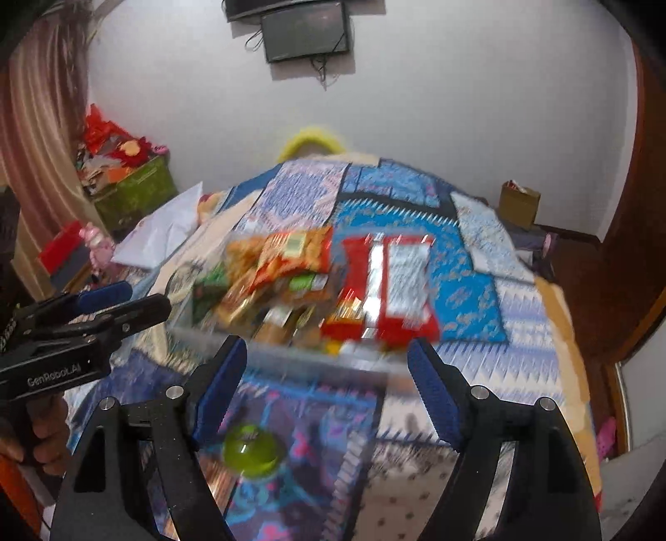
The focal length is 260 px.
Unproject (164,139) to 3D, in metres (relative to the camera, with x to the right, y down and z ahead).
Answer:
(-1.046, -0.887, 1.263)

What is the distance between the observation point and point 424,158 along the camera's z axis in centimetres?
116.7

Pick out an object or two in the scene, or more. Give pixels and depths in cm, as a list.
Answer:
- red-and-silver snack bag [387, 287]: 19.3 cm
- cardboard box [518, 204]: 91.5 cm
- orange-red cracker bag [287, 258]: 23.9 cm
- green jelly cup [252, 454]: 16.4 cm

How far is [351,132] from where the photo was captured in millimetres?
1152

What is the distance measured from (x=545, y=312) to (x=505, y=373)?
0.462 ft

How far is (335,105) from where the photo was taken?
3.469 ft

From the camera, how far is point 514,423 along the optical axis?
0.056 meters

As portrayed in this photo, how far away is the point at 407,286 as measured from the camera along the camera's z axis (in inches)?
7.48

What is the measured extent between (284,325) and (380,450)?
15.7 centimetres

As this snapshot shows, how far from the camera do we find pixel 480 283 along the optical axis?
30.0cm

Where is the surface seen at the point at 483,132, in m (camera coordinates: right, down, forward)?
(0.805, -0.728, 0.975)

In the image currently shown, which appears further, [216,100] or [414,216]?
[216,100]

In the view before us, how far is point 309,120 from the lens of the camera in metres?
1.134

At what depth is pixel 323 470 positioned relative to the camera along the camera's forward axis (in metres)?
0.172

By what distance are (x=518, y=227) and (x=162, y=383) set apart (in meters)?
1.394

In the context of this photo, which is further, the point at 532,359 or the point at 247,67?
the point at 247,67

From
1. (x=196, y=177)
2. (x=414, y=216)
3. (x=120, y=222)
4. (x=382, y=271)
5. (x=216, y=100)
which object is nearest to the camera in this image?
(x=382, y=271)

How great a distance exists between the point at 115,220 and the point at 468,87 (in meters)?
2.104
